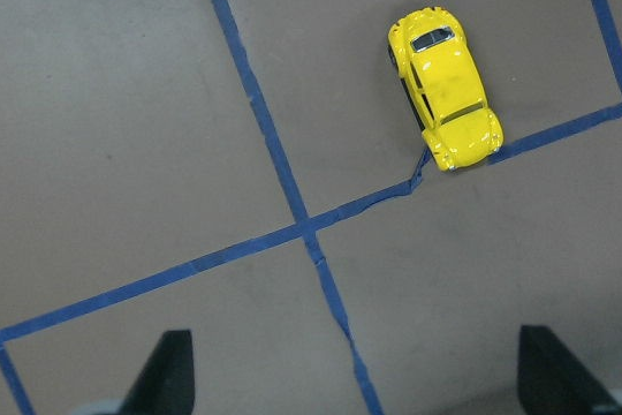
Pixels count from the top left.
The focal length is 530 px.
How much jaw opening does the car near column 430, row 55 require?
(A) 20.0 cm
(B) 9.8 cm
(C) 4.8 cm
C

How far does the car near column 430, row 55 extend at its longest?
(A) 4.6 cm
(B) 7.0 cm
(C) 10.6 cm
C

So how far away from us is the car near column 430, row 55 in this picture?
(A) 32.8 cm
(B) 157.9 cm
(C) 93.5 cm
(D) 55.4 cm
A

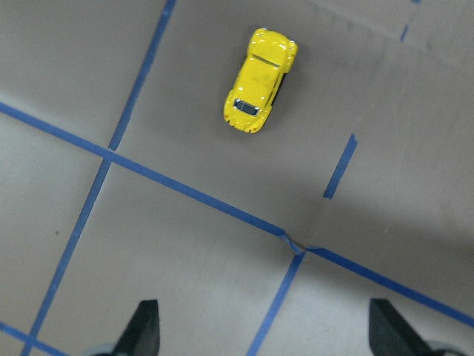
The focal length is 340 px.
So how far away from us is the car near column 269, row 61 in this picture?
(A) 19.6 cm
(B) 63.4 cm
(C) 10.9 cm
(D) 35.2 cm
D

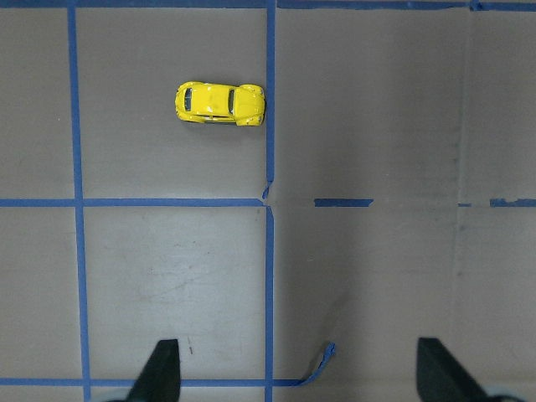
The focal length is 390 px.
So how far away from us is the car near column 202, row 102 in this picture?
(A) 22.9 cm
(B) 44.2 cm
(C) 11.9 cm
B

